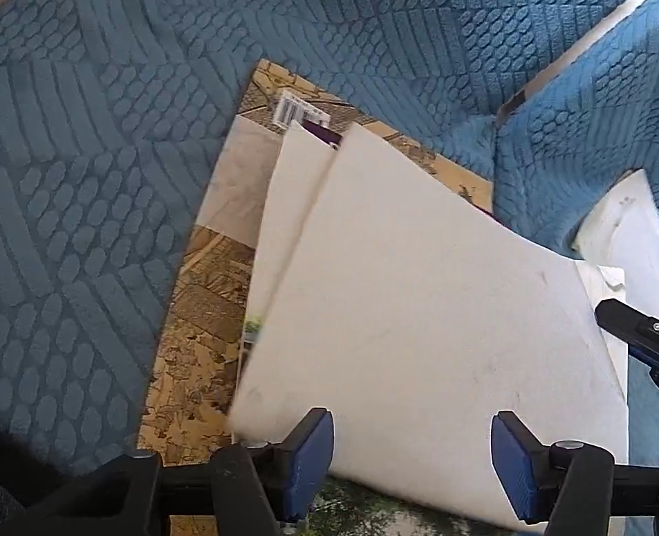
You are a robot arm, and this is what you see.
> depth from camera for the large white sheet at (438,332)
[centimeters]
The large white sheet at (438,332) sits about 20.5 cm away.
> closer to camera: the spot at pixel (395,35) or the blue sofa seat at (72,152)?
The nearer one is the blue sofa seat at (72,152).
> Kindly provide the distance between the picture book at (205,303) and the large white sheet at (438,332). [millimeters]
96 mm
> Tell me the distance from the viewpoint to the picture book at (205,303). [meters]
I'd say 0.212 m.
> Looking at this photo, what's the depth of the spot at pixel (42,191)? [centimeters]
It's roughly 19.8 cm from the lens.
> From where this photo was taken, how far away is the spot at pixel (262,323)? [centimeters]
Close to 18.5 cm.
